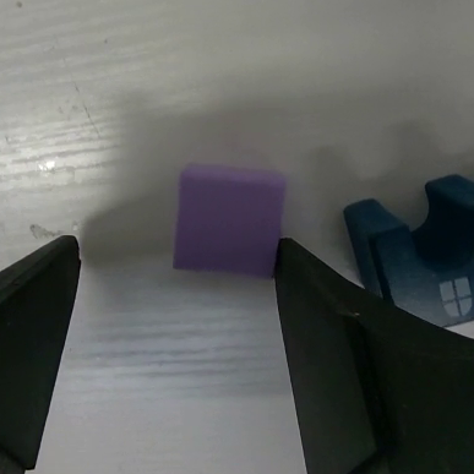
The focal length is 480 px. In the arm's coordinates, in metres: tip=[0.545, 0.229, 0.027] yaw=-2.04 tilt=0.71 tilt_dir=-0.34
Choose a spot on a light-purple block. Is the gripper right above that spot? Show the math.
Light-purple block: pixel (229, 214)
Going straight down, the gripper lands at: (174, 249)
Gap right in the image ~ 0.017 m
Gap up in the image ~ 0.012 m
Image right, in the arm's axes = (cos(yaw), sin(yaw)) = (cos(-2.04), sin(-2.04)) = (-0.452, -0.892)
Image up, in the arm's axes = (-sin(yaw), cos(yaw)) = (0.892, -0.452)
Move = gap right * image right + gap up * image up = 0.017 * (-0.452, -0.892) + 0.012 * (0.892, -0.452) = (0.003, -0.021) m
New position = tip + move = (0.545, 0.229) + (0.003, -0.021) = (0.548, 0.208) m
Length of the move = sqrt(0.003**2 + (-0.021)**2) = 0.021 m
Lined up (within 0.02 m)? 0.021 >= 0.02, so no
